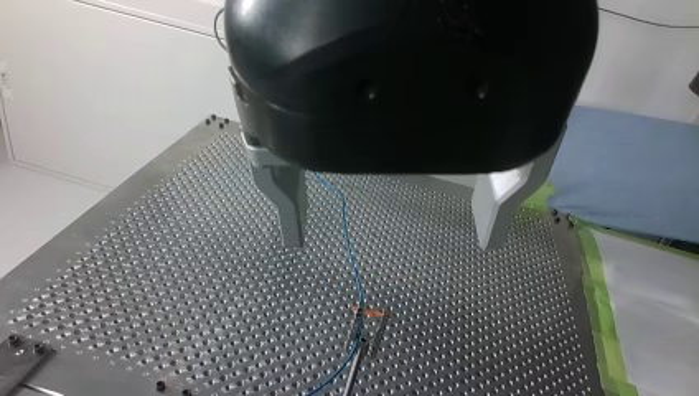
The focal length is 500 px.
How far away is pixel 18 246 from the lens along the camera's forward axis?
162.8 centimetres

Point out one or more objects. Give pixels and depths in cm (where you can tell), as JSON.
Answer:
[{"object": "clip", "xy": [368, 314], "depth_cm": 70.4}, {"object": "cable", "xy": [347, 240]}]

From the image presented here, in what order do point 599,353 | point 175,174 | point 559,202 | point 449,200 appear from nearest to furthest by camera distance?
point 599,353
point 175,174
point 449,200
point 559,202

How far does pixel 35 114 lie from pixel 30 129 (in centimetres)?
7.6

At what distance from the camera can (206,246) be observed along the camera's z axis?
753mm

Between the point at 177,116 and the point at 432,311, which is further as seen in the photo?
the point at 177,116

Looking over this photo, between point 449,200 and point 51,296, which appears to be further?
point 449,200

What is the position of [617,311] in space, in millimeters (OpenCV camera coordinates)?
(432, 160, 829)

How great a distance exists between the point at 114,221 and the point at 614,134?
47.74 inches

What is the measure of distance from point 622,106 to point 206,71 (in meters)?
1.242

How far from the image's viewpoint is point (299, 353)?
2.045ft

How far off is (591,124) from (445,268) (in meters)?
0.794

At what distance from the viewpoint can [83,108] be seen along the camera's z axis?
5.758 feet

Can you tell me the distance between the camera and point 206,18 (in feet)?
4.939

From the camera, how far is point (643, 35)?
1.309 metres

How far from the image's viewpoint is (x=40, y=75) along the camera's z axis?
171.8 cm

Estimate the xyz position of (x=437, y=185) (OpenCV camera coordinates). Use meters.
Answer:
(0.176, -0.060, 1.066)

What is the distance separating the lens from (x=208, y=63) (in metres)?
1.574
